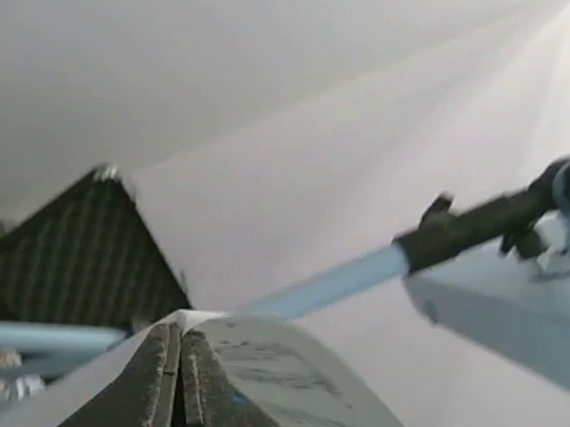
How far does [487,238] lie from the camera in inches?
14.80

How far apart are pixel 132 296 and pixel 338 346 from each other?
0.292m

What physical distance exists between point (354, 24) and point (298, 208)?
0.269 meters

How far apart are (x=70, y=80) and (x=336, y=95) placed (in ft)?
1.433

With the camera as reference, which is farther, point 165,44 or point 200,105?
point 200,105

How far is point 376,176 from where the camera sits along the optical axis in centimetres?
99.8

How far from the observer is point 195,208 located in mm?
1009

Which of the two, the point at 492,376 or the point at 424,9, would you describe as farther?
the point at 424,9

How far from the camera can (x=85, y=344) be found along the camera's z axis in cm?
35.3

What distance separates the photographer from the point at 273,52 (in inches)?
36.04

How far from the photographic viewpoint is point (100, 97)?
832mm

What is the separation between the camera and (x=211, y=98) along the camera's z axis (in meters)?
0.949

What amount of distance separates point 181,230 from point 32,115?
295 mm

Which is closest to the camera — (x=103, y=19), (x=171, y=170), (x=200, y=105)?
(x=103, y=19)

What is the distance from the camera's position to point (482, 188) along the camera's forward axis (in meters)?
0.973

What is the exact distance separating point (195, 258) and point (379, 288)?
27.3 cm

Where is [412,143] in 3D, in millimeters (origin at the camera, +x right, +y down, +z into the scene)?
(185, -102, 1011)

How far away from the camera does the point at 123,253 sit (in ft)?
2.681

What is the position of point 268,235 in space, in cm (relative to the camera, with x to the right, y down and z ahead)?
(-2.7, 3.3, 98.2)

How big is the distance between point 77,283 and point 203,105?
32.7cm

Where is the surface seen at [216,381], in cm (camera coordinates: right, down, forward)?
(-1.1, 2.7, 10.3)

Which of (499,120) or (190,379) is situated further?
(499,120)

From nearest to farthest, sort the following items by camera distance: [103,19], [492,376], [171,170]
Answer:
1. [103,19]
2. [492,376]
3. [171,170]
